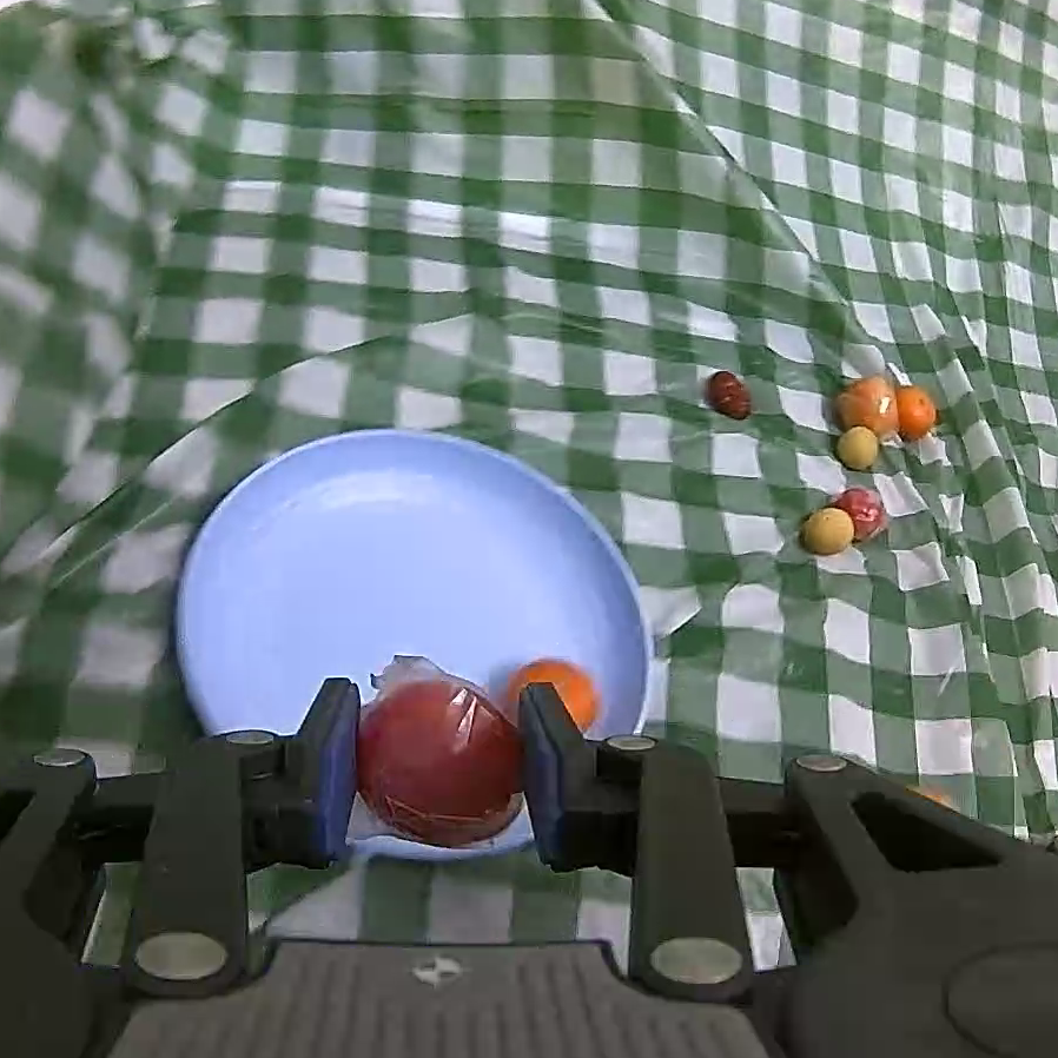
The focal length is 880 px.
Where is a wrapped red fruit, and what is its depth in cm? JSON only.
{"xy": [438, 762], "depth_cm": 12.5}
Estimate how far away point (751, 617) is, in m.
0.41
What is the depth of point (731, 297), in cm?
56.1
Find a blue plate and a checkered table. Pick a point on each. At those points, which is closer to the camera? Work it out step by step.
Blue plate: pixel (377, 550), depth ≈ 38.9 cm
Checkered table: pixel (589, 114), depth ≈ 54.2 cm
Depths: 38.9 < 54.2
Closer: blue plate
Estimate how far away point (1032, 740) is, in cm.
39.3
